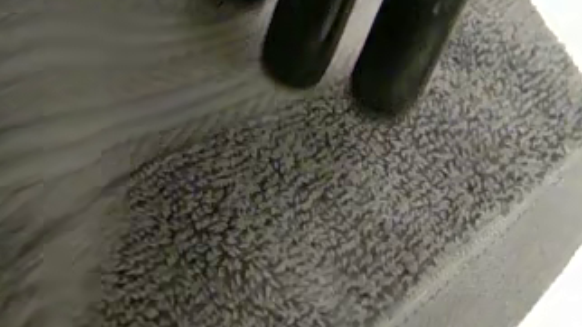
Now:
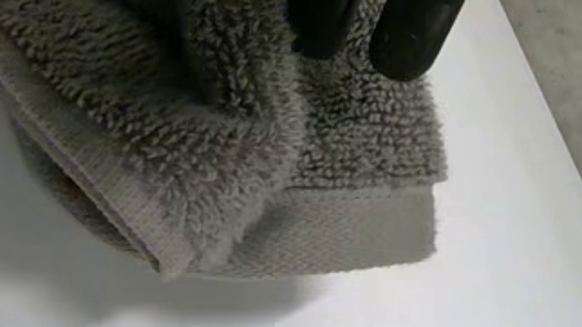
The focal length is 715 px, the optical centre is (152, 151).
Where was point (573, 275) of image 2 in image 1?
out of view
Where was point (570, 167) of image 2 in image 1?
out of view
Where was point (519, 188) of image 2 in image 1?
out of view
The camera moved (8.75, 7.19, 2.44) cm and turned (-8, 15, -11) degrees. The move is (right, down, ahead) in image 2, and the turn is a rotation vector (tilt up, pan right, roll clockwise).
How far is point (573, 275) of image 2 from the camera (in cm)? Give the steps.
Same point in image 1: out of view, so can't triangulate
Depth ~ 48.5 cm
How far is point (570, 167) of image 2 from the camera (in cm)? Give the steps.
Same point in image 1: out of view, so can't triangulate
Depth ~ 58.0 cm
